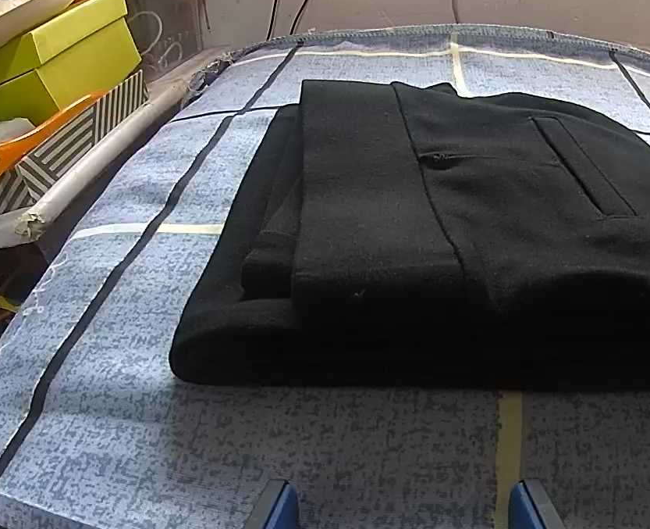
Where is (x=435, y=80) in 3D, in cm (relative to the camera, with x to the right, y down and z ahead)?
(8.5, -15.7, 37.7)

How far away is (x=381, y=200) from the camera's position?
0.173m

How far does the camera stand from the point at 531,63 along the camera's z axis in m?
0.395

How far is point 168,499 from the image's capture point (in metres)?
0.119

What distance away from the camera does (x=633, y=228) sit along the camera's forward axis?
5.62 inches

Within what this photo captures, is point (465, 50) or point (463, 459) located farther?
point (465, 50)

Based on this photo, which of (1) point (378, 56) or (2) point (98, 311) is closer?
(2) point (98, 311)

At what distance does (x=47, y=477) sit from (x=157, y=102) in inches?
17.38

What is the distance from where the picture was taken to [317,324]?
0.442 ft

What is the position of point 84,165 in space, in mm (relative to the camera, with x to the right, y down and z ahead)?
(-210, -95, 380)

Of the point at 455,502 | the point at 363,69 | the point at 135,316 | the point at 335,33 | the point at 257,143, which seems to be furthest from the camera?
the point at 335,33

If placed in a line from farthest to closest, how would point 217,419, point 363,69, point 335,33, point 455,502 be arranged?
point 335,33 → point 363,69 → point 217,419 → point 455,502

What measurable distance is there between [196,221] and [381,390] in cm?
13.2

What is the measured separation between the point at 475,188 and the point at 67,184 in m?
0.329

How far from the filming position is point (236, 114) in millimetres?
334

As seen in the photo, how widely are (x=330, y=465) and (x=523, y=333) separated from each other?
0.215 feet

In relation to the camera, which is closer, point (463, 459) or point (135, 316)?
point (463, 459)

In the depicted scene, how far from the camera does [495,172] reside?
182 mm

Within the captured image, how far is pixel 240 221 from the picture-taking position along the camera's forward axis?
0.652ft

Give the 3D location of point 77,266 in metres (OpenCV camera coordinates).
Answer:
(-0.119, -0.004, 0.210)

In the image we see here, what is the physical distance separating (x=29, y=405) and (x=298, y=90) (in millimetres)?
306

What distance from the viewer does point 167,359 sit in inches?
6.26

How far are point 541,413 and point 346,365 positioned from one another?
59mm
